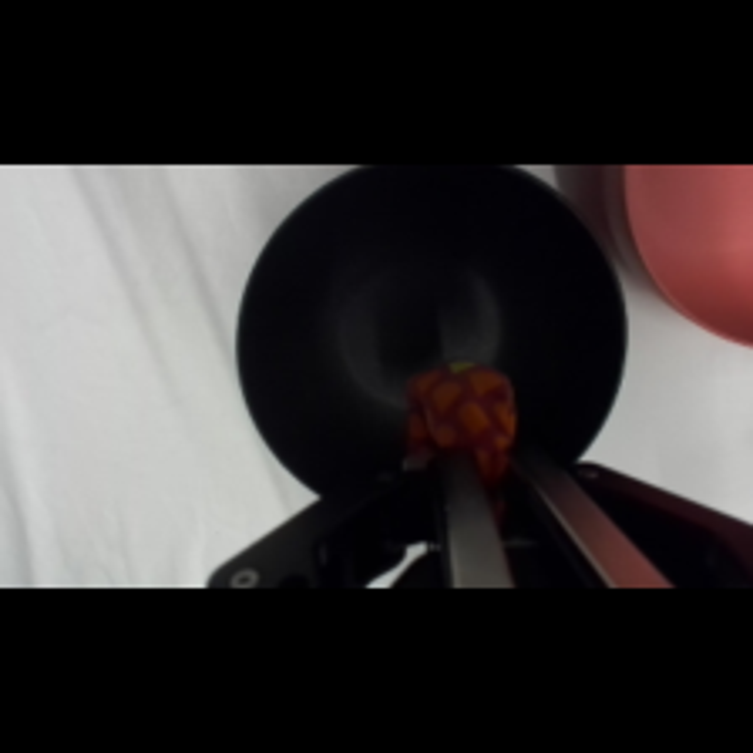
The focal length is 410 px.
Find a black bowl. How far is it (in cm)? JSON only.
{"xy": [361, 321], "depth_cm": 23.9}
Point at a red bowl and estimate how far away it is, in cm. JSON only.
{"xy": [694, 236], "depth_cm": 21.7}
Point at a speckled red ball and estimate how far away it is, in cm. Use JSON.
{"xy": [462, 415], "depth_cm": 12.3}
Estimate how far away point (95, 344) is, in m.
0.253
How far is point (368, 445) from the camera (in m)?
0.239
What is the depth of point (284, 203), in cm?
22.4
